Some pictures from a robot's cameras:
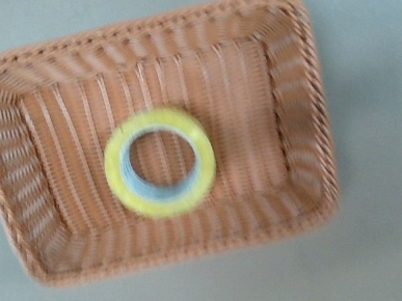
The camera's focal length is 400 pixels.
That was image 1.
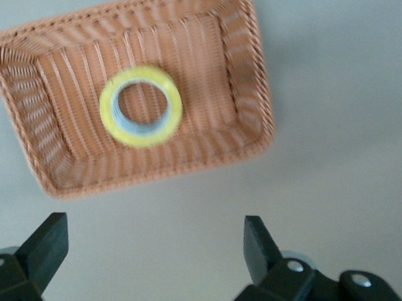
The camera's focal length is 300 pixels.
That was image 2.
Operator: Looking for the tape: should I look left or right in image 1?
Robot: left
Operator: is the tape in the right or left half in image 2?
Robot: left
